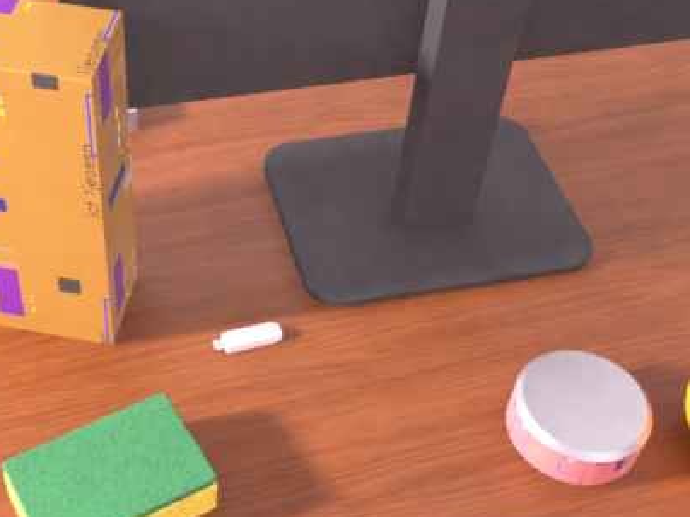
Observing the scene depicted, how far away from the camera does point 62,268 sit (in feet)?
2.360

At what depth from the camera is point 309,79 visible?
755mm

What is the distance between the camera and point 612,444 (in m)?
0.721

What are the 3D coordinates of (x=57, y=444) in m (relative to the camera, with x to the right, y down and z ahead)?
(-0.174, 0.113, 0.675)

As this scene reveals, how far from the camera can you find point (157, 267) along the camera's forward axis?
32.48 inches

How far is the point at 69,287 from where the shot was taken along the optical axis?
28.83 inches

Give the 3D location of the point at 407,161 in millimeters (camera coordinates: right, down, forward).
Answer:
(43, -69, 821)

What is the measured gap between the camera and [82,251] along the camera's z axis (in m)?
0.704

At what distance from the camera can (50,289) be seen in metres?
0.736

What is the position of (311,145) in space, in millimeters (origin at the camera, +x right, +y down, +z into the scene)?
(-27, -90, 914)

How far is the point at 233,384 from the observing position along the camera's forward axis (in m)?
0.762

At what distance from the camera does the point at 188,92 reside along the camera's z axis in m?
0.733
